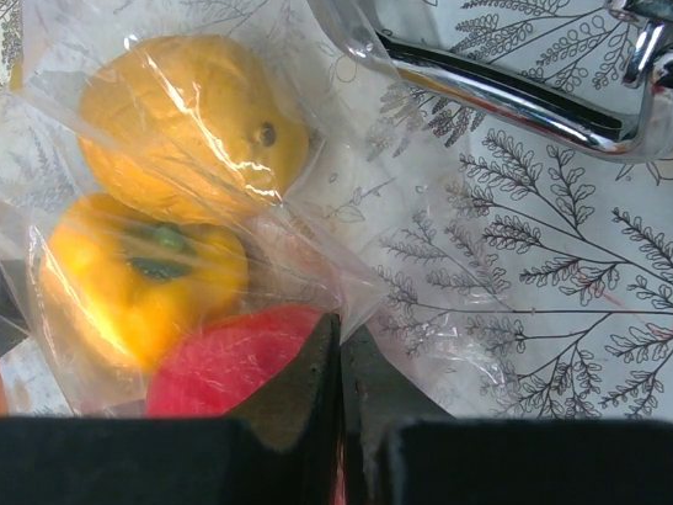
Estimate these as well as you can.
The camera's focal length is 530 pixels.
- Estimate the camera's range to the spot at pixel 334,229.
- 7.7 inches
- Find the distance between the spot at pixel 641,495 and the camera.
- 1.2 inches
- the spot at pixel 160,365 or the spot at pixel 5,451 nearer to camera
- the spot at pixel 5,451
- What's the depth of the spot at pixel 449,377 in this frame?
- 6.9 inches
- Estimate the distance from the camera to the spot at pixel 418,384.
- 7.3 inches
